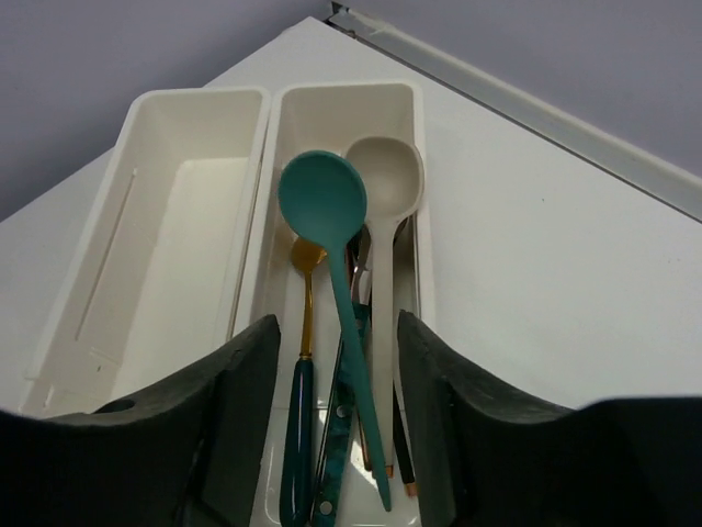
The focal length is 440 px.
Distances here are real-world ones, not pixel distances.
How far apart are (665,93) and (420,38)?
218mm

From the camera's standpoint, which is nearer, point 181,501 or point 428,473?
point 181,501

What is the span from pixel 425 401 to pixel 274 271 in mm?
187

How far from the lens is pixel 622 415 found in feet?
0.108

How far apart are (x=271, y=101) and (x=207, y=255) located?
11.1 cm

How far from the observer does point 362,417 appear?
216 millimetres

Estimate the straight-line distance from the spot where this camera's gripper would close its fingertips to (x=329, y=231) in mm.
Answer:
73

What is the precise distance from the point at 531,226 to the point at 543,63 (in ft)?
0.492

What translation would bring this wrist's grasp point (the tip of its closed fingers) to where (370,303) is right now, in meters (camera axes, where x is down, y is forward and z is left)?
(0.001, 0.095, -0.015)

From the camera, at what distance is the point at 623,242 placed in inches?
11.02

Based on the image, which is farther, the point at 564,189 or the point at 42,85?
the point at 42,85

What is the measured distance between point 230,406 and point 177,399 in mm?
15

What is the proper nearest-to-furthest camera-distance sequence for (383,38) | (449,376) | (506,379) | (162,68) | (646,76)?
(449,376), (506,379), (646,76), (162,68), (383,38)

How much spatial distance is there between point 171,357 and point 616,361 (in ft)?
0.857

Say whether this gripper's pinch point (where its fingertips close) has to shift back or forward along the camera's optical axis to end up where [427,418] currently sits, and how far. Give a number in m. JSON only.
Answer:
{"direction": "back", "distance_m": 0.058}

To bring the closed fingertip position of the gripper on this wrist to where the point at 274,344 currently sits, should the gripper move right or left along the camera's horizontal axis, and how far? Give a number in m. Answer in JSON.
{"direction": "left", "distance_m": 0.020}

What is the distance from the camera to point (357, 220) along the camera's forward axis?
211 millimetres

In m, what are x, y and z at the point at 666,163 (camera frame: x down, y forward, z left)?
(-0.077, 0.320, -0.234)

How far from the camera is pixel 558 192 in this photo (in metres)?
0.303

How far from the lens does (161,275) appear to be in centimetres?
29.3

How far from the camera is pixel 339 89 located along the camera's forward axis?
285mm

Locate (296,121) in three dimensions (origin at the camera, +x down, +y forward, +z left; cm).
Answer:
(-10.2, 30.3, 4.0)

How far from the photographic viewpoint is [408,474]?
21.6 centimetres

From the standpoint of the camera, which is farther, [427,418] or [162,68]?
[162,68]

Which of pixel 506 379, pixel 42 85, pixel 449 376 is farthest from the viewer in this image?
pixel 42 85

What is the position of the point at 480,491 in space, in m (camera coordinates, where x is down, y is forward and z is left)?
(0.031, 0.059, -0.018)

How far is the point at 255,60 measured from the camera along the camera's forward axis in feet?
1.326
